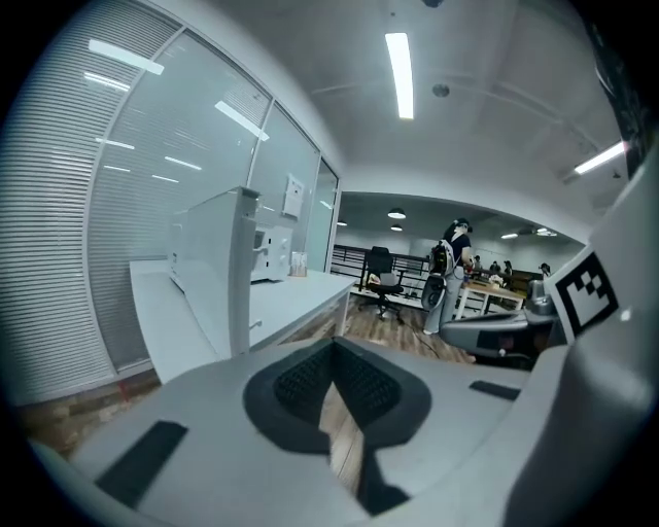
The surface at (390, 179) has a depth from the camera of 2.64 m.
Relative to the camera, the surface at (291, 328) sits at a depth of 0.38 m.
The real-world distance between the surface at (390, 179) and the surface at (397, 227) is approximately 1.64 m.
